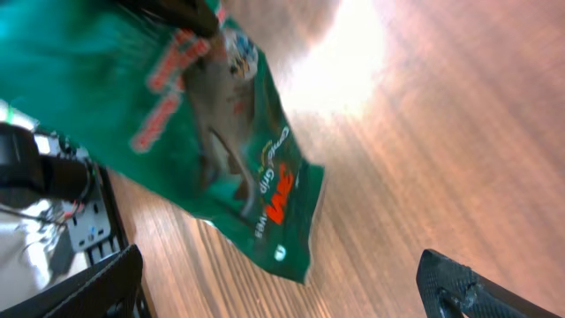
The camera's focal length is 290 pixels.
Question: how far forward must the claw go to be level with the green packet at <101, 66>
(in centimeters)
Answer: approximately 4.9 centimeters

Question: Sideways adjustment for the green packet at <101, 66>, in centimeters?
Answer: left: 7.3 centimeters

